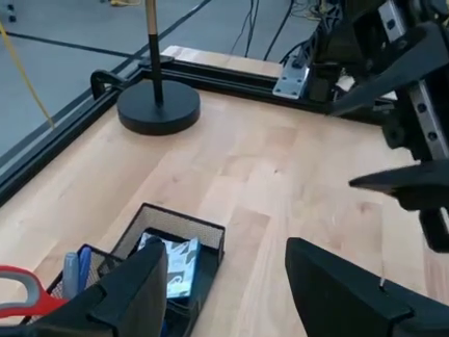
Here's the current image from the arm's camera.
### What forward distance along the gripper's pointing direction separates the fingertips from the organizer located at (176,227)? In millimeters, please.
266

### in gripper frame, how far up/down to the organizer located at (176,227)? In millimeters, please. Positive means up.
-122

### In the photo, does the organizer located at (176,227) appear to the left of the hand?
yes

